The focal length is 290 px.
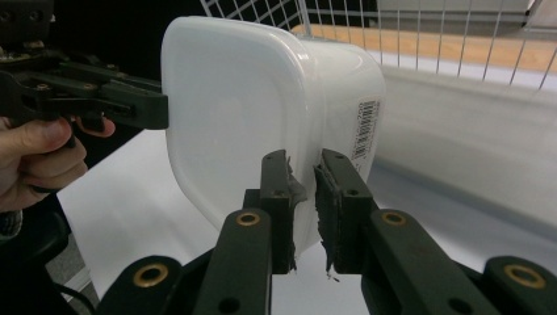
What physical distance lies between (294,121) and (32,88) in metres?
0.166

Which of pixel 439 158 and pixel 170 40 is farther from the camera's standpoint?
pixel 439 158

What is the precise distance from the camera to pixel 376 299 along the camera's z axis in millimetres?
70

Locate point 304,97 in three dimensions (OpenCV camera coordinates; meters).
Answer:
(0.010, -0.022, 0.105)

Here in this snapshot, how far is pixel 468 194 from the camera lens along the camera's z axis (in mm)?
248

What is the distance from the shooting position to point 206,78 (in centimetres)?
16.7

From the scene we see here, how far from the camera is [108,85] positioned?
18.2cm

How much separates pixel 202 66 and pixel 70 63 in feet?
0.387

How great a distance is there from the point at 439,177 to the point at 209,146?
211 mm

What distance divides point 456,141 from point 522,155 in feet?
0.172

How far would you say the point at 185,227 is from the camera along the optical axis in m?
0.336

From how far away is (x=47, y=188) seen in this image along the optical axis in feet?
0.779

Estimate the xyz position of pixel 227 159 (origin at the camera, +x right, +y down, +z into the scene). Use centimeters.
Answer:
(-3.0, 0.1, 17.4)

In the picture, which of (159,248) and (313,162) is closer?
(313,162)

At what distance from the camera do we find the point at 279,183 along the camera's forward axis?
0.275ft

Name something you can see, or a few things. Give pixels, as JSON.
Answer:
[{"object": "barcode label", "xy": [365, 127]}]

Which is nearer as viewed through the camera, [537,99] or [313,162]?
[313,162]

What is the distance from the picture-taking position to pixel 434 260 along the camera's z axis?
0.184 feet
